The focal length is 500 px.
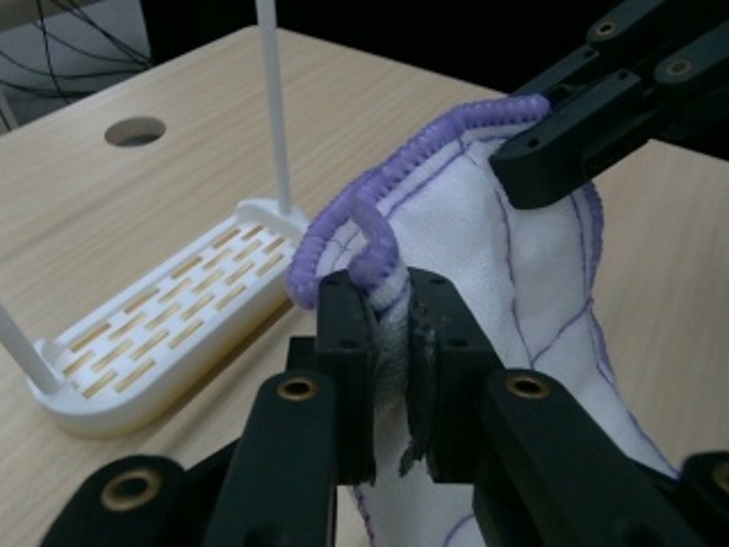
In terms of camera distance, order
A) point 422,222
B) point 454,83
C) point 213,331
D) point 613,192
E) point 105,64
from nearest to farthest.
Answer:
point 422,222
point 213,331
point 613,192
point 454,83
point 105,64

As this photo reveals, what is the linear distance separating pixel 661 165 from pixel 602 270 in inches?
5.98

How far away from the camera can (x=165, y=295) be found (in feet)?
0.872

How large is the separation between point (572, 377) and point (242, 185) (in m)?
0.268

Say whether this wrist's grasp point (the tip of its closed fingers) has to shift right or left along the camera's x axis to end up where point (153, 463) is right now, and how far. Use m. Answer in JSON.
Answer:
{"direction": "left", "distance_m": 0.029}

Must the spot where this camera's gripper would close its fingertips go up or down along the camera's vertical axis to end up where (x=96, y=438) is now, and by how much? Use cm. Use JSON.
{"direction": "down", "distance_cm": 6.7}

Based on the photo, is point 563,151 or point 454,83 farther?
point 454,83

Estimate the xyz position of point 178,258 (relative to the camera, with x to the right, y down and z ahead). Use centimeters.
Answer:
(-10.7, -0.9, 28.0)

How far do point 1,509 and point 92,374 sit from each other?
0.063 m

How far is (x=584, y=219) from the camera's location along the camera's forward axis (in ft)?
0.515

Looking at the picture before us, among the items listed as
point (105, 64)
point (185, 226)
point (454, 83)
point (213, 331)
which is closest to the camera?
point (213, 331)

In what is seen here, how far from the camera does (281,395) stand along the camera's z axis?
6.6cm

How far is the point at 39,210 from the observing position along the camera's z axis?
32.6cm

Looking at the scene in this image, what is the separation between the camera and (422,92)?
0.476 meters

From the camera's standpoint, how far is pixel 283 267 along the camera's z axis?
0.270 m

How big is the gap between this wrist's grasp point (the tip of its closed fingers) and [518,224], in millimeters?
54

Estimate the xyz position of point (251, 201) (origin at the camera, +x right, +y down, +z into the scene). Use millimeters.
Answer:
(-70, -45, 305)

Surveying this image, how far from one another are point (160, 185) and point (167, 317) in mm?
139

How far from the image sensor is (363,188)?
0.352ft

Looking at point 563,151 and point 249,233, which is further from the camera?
point 249,233

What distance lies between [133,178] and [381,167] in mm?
298

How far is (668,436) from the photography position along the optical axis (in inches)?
9.51

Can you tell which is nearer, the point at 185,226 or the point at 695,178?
the point at 185,226

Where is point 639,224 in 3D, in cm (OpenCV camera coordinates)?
(19.1, -3.4, 35.2)

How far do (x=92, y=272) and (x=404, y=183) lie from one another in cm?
24.0

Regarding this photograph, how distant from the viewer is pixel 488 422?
66mm

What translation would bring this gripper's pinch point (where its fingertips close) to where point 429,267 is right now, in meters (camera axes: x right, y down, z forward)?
(0.012, -0.009, 0.011)
